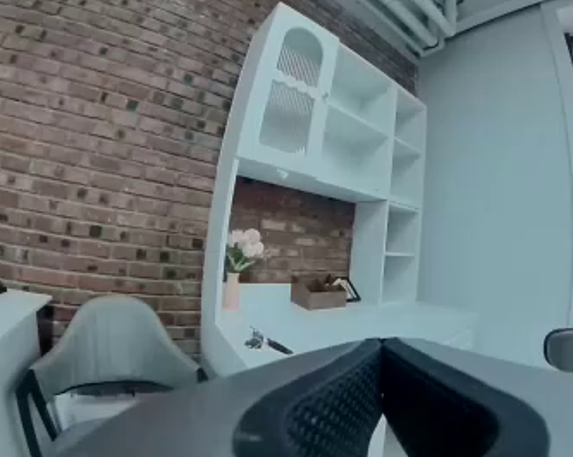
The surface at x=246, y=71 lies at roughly 94.7 cm from the camera.
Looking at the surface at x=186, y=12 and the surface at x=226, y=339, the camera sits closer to the surface at x=226, y=339.
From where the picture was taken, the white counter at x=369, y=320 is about 91.4 cm away.
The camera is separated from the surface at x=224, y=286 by 99.4 cm.
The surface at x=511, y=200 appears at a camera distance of 101.5 cm.
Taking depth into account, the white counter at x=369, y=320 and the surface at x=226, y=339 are 51.5 cm apart.
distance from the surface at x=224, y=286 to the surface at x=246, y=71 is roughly 81.4 cm
